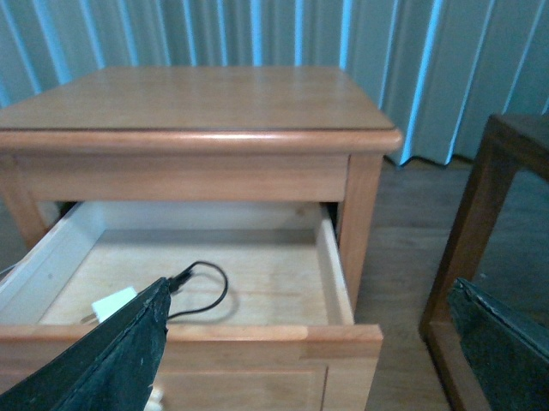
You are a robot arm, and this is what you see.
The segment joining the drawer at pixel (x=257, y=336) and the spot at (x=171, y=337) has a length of 2.5 inches.
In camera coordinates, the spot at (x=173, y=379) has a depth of 10.9 inches.
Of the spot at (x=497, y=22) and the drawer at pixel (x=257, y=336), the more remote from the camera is the spot at (x=497, y=22).
